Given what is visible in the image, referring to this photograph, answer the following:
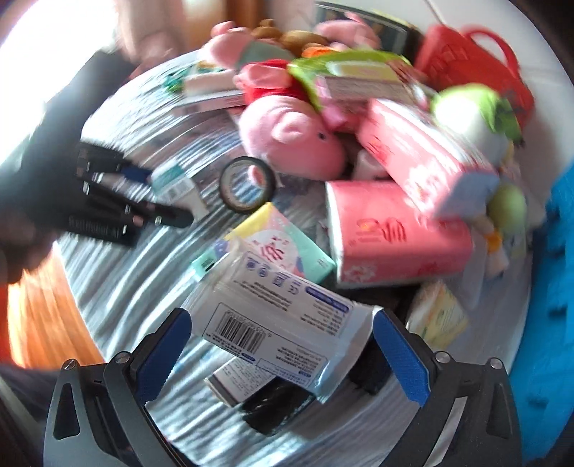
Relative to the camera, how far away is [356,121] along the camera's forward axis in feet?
0.587

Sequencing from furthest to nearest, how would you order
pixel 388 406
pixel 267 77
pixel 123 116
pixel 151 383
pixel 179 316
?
pixel 123 116, pixel 267 77, pixel 388 406, pixel 179 316, pixel 151 383

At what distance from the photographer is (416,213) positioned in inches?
6.05

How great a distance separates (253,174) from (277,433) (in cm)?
24.3

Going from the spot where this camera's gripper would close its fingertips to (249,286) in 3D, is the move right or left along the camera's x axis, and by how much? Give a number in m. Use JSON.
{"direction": "left", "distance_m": 0.022}

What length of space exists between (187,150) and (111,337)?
9.93 inches

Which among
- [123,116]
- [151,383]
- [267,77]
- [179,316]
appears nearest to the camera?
[151,383]

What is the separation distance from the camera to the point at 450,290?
15.5 cm

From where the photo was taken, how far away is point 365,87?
0.529ft

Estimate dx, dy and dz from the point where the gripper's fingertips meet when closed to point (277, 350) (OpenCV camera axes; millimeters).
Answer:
(-5, 29, -3)

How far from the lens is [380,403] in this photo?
15.6cm

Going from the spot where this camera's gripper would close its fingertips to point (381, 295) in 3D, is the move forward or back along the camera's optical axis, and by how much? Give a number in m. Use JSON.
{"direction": "forward", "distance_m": 0.037}

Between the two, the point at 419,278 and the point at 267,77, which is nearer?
the point at 419,278

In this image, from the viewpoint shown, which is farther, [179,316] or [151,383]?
[179,316]

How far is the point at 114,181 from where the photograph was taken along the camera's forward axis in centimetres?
23.8

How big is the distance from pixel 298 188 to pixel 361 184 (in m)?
0.080

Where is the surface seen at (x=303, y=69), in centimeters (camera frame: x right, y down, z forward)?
(2.1, -19.1, 18.4)

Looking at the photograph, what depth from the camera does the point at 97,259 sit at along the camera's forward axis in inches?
7.76

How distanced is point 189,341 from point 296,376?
107mm

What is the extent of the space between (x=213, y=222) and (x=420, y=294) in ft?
0.665

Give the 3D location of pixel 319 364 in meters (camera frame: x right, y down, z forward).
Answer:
(0.023, 0.078, 0.128)

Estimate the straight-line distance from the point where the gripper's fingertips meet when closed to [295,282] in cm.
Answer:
1.6

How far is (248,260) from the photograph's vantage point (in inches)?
5.21

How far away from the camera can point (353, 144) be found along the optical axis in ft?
0.651

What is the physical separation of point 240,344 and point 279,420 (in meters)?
0.078

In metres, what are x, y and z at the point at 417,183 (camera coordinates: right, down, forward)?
(0.103, -0.048, 0.144)

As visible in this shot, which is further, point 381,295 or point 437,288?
point 381,295
